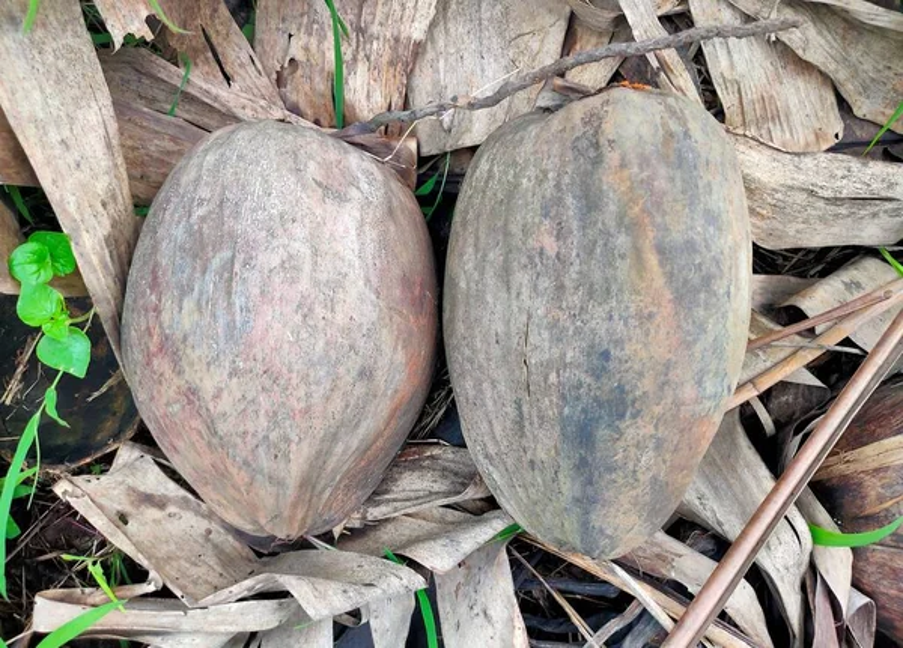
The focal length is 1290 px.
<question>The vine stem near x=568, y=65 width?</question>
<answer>8 millimetres</answer>
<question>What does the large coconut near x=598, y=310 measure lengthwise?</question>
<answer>260 millimetres</answer>
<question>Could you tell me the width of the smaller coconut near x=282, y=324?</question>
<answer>180 millimetres</answer>
